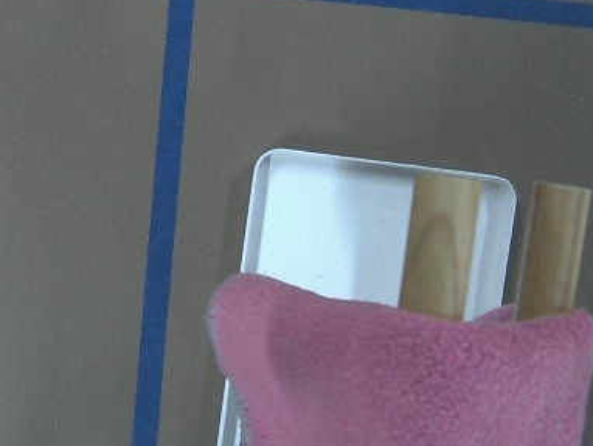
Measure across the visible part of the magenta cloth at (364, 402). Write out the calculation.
Physical size ≈ 8.7 cm
Edges: (242, 402), (586, 402)
Size in the image = 586 − 242 = 344 px
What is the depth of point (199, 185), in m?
0.289
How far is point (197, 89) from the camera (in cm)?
28.8
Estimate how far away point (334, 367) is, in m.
0.167
